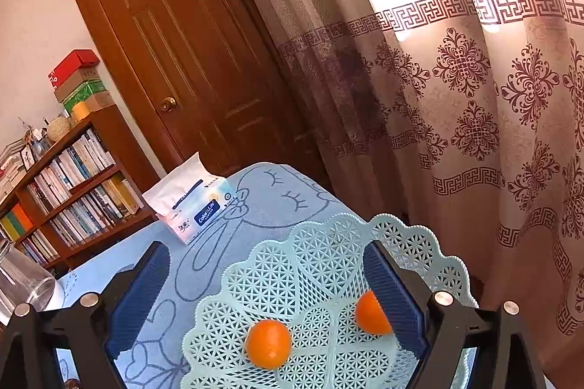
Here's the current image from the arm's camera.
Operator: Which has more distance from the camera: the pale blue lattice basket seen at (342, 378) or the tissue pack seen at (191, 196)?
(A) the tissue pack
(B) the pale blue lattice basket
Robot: (A)
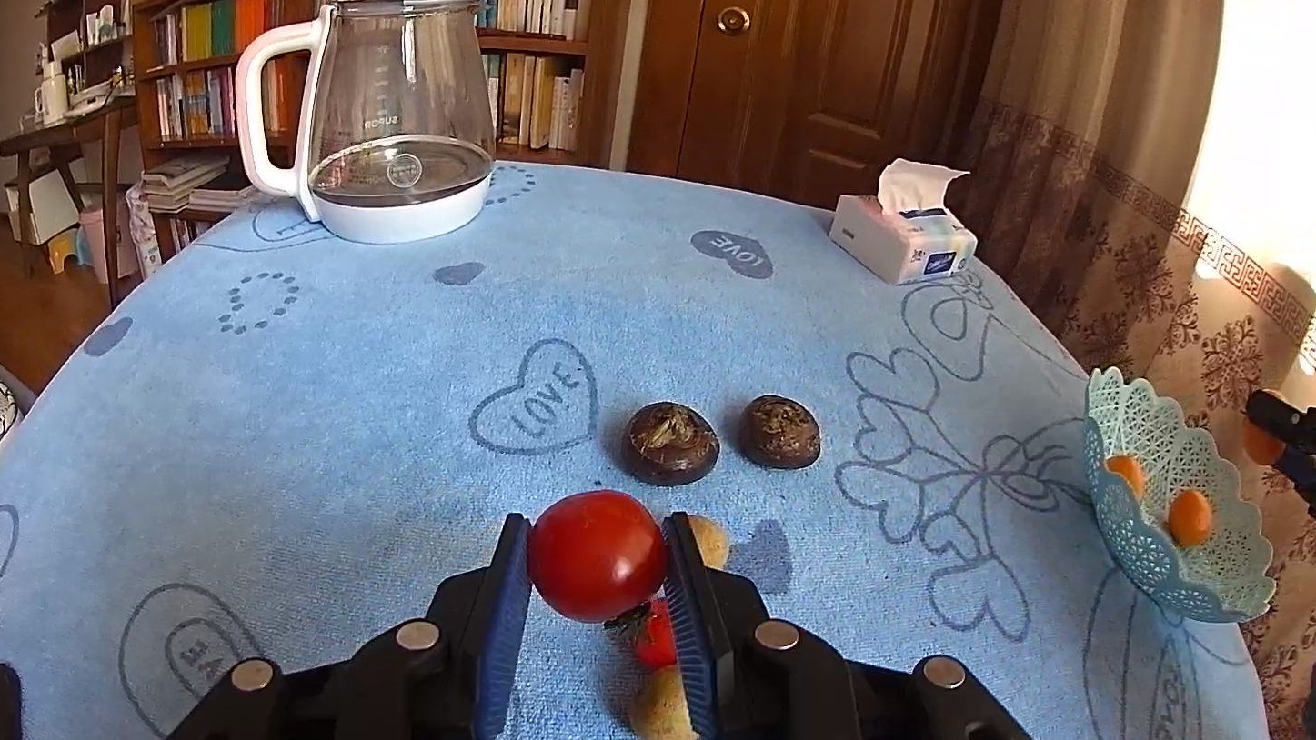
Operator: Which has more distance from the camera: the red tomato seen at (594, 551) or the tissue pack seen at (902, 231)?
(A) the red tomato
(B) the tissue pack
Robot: (B)
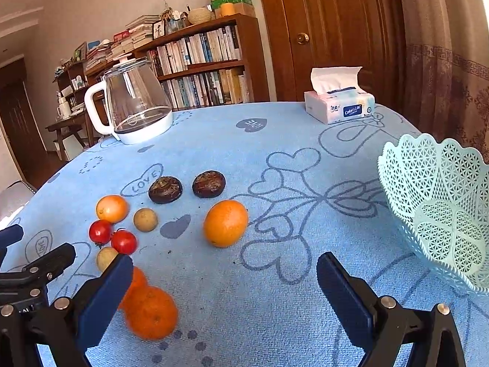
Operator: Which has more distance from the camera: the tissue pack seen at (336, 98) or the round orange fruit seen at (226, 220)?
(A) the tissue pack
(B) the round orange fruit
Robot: (A)
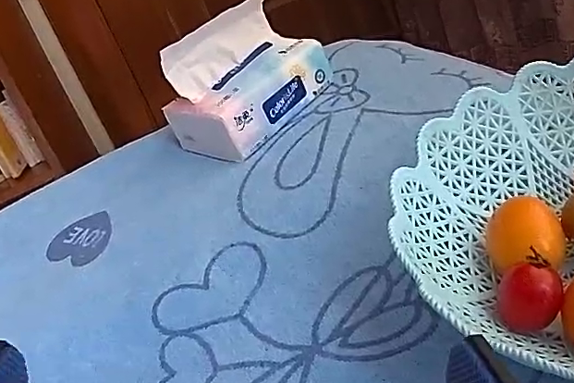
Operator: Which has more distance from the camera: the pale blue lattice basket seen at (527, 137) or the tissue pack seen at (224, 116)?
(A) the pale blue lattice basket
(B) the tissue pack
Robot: (B)
